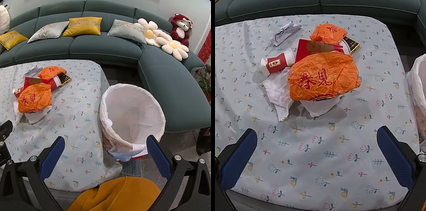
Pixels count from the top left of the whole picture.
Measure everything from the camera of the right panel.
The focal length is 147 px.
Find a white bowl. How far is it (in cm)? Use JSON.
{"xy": [322, 106], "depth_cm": 29.7}
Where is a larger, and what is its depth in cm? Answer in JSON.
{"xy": [323, 79], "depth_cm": 27.0}
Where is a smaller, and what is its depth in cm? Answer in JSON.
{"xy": [329, 34], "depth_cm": 33.7}
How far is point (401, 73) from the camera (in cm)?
33.8
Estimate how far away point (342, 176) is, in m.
0.230
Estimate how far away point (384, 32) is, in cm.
43.5
